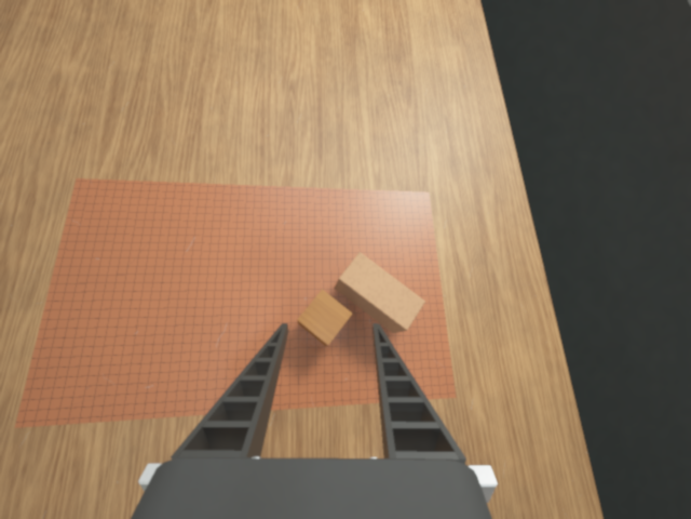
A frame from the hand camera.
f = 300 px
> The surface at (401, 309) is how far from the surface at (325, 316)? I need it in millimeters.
76 millimeters
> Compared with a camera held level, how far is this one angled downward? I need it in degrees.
71°
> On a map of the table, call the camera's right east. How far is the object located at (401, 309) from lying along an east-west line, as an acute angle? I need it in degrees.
36°
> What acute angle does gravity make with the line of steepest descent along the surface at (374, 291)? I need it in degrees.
90°
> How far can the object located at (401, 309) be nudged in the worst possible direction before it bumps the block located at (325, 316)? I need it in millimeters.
17 millimeters
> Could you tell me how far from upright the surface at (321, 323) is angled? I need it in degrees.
90°
